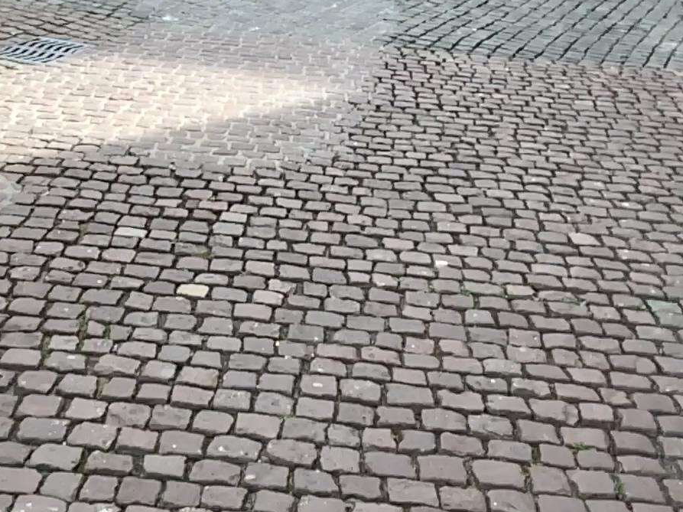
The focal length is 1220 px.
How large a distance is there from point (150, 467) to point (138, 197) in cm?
186

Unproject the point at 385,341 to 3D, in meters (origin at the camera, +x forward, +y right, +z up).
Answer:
(3.45, 0.12, -0.23)

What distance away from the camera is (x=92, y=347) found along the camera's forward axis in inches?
127

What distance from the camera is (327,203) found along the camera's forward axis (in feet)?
14.9

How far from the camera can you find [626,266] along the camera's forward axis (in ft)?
13.7

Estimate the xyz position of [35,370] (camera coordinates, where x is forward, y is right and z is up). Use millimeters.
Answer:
(3076, -778, -293)

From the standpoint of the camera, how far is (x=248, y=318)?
3.50 m

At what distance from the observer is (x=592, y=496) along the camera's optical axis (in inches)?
109

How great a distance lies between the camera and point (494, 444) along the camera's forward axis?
294cm

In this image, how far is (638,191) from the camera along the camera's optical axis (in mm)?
4995

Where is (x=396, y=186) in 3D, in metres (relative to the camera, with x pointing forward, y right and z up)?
(4.79, 0.21, 0.27)

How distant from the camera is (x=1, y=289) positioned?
139 inches

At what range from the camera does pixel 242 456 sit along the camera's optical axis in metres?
2.78
